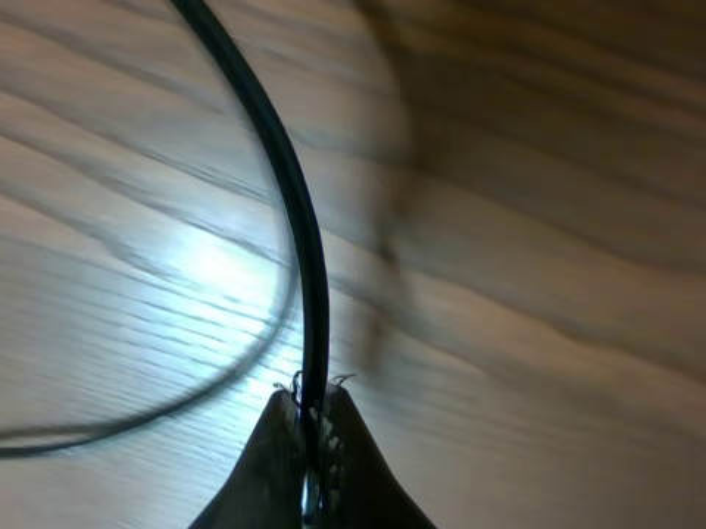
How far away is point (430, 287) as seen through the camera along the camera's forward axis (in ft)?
0.442

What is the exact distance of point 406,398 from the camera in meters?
0.151

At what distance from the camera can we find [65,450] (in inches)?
6.65

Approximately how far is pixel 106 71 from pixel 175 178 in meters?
0.031

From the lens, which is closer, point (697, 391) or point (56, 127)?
point (56, 127)

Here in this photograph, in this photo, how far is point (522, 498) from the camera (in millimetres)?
166

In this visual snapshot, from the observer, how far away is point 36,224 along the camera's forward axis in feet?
0.429

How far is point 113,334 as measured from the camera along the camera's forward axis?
0.146m

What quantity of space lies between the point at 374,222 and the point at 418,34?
1.80 inches

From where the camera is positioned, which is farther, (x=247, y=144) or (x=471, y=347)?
(x=471, y=347)

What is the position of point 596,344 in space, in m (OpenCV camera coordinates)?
(0.067, 0.022, 0.140)

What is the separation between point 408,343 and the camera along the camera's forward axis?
0.142m

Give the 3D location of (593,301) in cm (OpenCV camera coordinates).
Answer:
(6.4, 1.0, 13.5)

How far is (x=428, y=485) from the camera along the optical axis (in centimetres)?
16.6

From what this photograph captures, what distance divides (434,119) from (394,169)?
0.049 feet

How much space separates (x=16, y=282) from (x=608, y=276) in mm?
172
